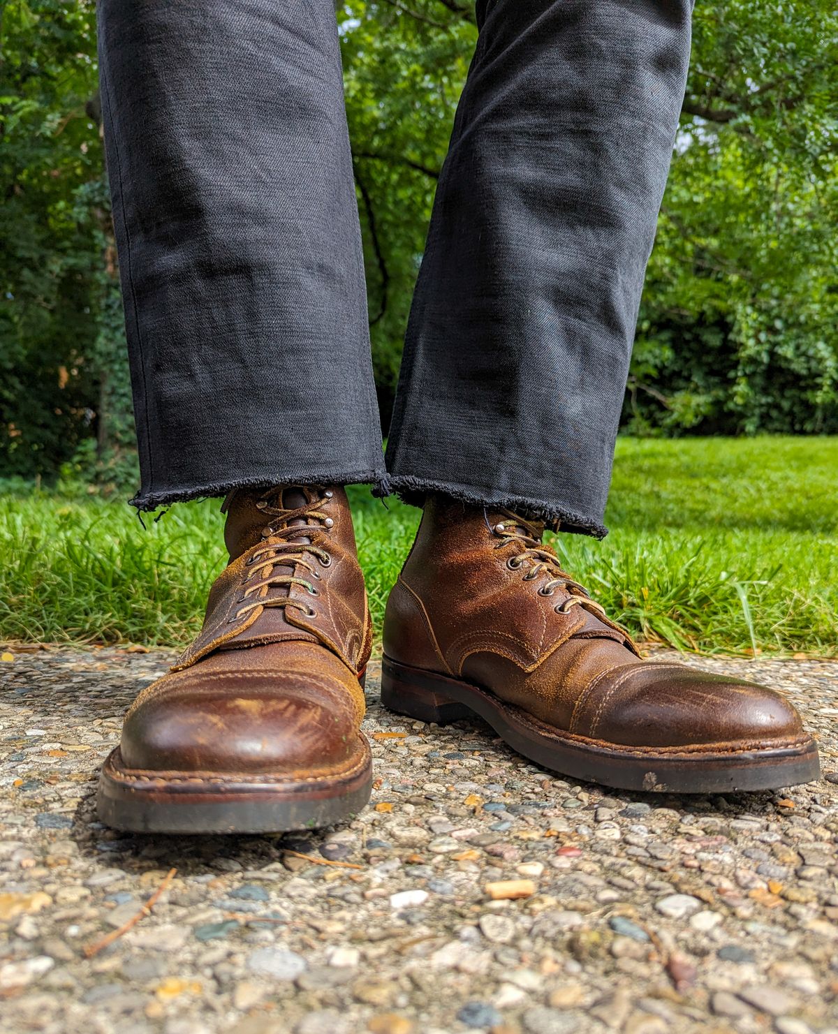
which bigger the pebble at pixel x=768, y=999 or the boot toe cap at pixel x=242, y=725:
the boot toe cap
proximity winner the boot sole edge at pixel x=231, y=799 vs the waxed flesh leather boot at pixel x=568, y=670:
the boot sole edge
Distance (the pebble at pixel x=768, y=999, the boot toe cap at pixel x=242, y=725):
0.216 metres
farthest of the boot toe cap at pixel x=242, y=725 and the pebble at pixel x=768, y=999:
the boot toe cap
